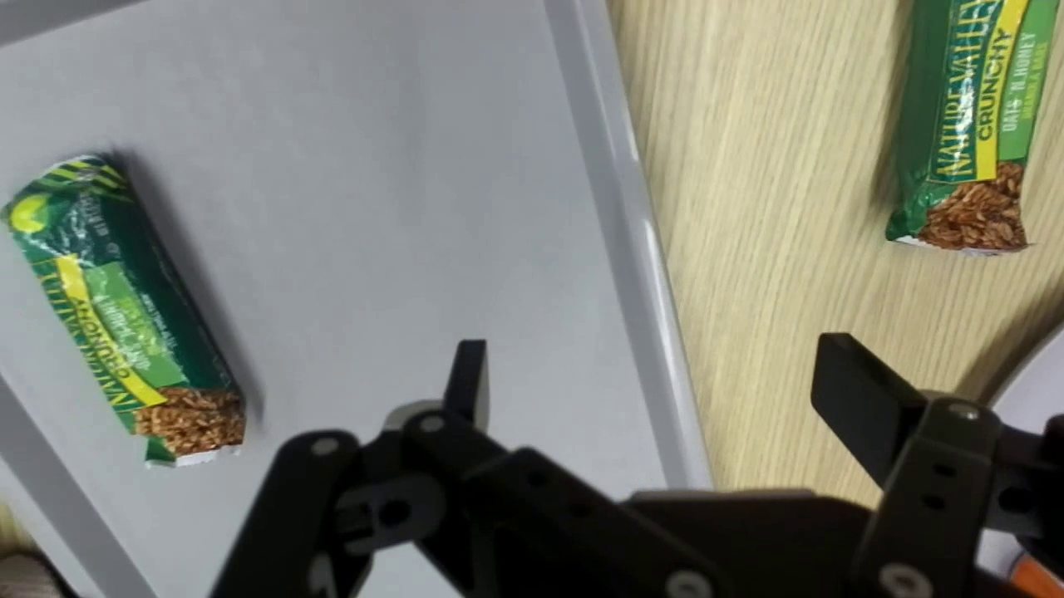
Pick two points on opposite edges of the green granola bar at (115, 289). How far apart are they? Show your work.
Physical size ≈ 12.5 cm
Edge pixels: (47, 169), (211, 456)
Size in pixels = sqrt((211 - 47)^2 + (456 - 169)^2) = 331 px
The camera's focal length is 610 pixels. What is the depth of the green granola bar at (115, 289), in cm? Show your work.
Distance from the camera = focal length * physical size / size in pixels = 610 * 12.5 / 331 = 23.0 cm
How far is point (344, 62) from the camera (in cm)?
22.1
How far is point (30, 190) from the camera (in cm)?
21.8
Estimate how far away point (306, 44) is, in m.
0.22
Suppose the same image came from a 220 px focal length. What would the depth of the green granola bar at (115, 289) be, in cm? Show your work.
Distance from the camera = focal length * physical size / size in pixels = 220 * 12.5 / 331 = 8.3 cm
